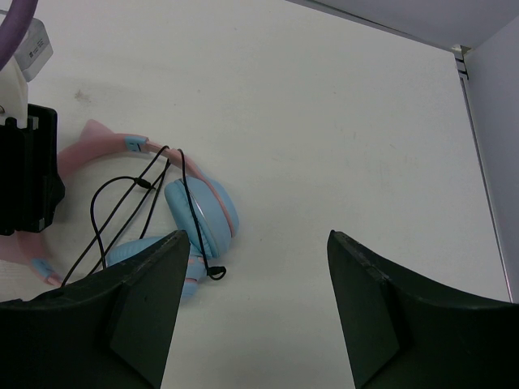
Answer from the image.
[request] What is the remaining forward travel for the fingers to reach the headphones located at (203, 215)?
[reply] 9.6 cm
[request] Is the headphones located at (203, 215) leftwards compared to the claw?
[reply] yep
